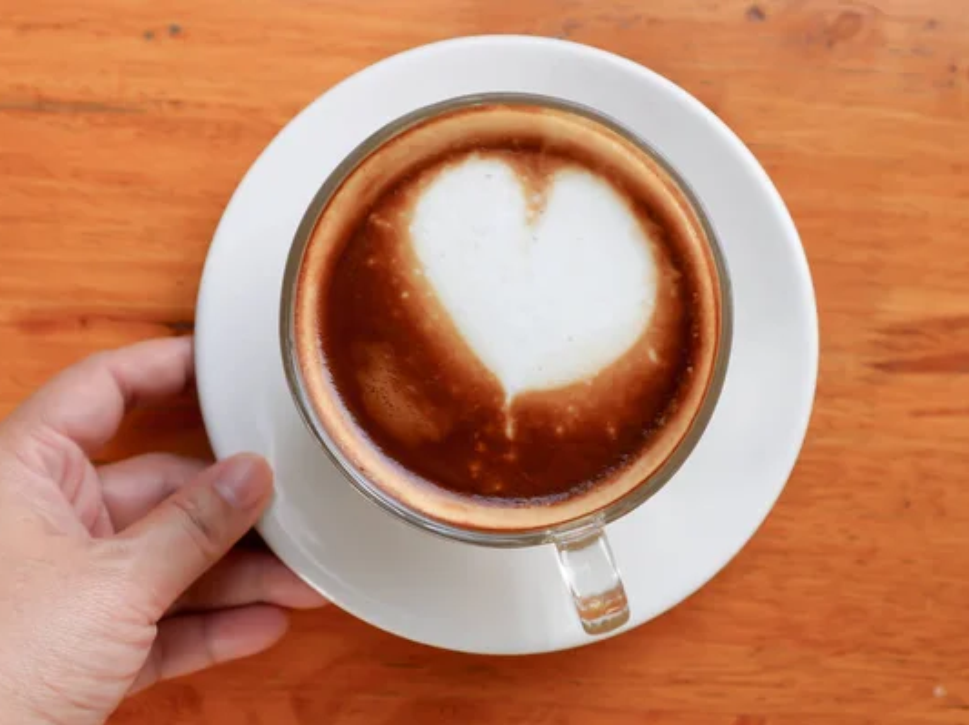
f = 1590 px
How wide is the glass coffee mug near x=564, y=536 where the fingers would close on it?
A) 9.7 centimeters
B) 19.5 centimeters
A) 9.7 centimeters

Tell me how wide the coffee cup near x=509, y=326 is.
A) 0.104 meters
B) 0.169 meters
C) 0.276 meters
A) 0.104 meters

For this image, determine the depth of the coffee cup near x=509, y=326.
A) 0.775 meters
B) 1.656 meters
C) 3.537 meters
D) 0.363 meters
D) 0.363 meters

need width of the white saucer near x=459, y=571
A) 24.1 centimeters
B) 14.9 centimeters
B) 14.9 centimeters

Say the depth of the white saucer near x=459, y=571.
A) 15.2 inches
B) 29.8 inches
A) 15.2 inches

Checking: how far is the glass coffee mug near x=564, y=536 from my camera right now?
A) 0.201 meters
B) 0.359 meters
B) 0.359 meters

